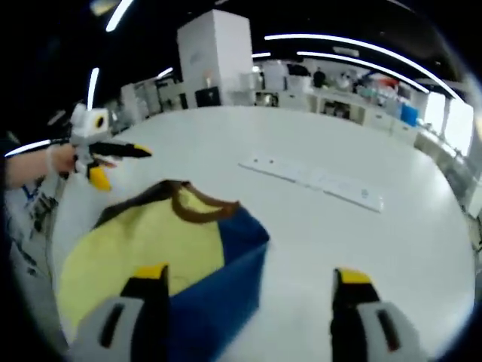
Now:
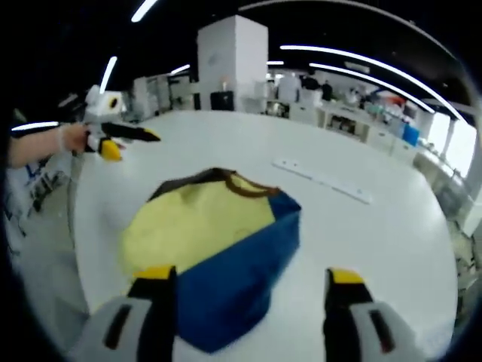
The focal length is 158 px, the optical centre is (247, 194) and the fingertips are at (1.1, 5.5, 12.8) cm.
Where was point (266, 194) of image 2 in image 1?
[217, 217]
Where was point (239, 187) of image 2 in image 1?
[185, 207]
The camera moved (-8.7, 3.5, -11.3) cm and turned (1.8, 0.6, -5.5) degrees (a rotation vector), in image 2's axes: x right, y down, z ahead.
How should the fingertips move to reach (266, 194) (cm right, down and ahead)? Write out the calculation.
Match in image 1: (217, 217)
Lens distortion: small
With the camera's turn undone = (217, 217) rotated by (-1.8, -0.6, 5.5) degrees = (213, 219)
Shift in x = 213 - 266 = -53 px
Pixels from centre = 213 - 247 = -34 px
Depth = (focal length * move right - pixels from centre * move ahead) / shift = (158 * (-8.7) - (-34) * (-11.3)) / (-53) = (-1374.6 - 384.2) / (-53) = -1758.8 / (-53) = 33.2 cm
Right of the camera ≈ 3.9 cm
Down from the camera ≈ 0.2 cm
Offset = (right, down, depth) - fingertips = (3.9, 0.2, 33.2) - (1.1, 5.5, 12.8) = (2.8, -5.3, 20.4) cm
If I closed now, would that point be between the fingertips? no
